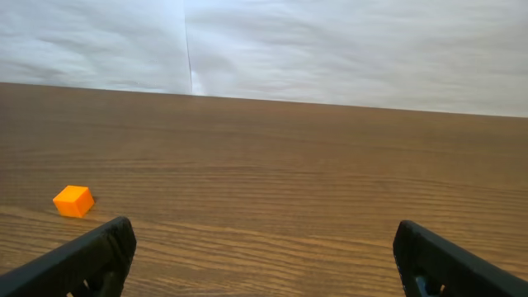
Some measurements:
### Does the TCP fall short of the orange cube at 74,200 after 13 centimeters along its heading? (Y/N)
Y

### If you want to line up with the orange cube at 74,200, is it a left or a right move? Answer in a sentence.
The orange cube at 74,200 is positioned to the gripper's left.

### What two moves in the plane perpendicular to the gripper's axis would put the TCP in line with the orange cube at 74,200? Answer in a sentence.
The alignment correction needed for the orange cube at 74,200 in the end effector's frame is 22.0 centimeters left and 12.3 centimeters down.

